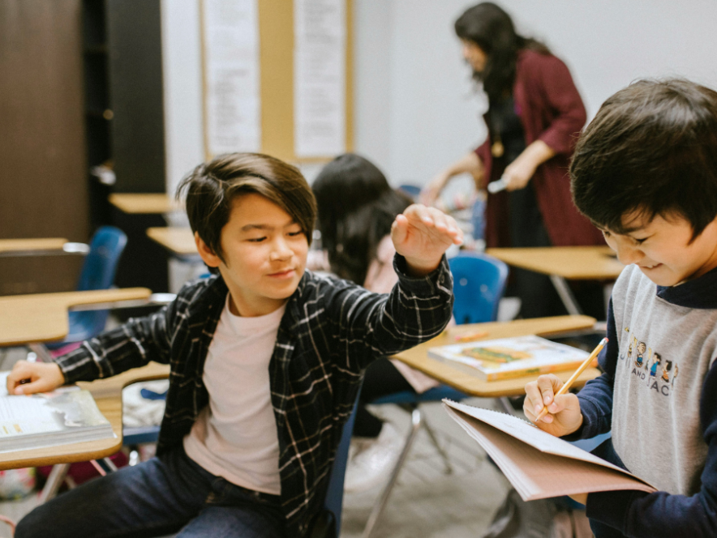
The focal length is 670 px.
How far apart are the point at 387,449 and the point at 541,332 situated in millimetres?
662

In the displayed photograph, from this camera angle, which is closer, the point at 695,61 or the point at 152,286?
the point at 695,61

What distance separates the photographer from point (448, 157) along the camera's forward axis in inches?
186

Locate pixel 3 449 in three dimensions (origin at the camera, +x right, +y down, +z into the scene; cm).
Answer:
(-58, 29, 108)

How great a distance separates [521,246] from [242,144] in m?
2.67

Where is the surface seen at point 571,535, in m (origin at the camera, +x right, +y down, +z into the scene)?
(0.46, 0.57, 1.45)

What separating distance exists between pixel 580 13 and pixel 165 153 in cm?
289

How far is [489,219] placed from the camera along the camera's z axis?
3221 millimetres

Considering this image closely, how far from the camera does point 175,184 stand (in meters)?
4.88

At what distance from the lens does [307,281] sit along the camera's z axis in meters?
1.29

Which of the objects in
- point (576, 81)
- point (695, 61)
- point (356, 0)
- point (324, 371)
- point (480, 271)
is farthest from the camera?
point (356, 0)

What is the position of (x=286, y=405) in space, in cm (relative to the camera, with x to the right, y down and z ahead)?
(-13, 24, 119)

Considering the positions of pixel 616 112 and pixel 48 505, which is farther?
pixel 48 505

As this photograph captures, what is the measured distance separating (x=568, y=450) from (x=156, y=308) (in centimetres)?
377

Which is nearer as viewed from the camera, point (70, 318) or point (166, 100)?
point (70, 318)

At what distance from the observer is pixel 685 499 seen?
0.77 meters

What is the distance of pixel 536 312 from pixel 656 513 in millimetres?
2148

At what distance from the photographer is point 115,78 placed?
457cm

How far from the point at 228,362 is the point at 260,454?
185 millimetres

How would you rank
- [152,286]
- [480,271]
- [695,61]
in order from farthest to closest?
[152,286] → [695,61] → [480,271]

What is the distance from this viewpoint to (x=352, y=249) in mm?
2028

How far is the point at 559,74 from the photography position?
111 inches

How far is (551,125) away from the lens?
290cm
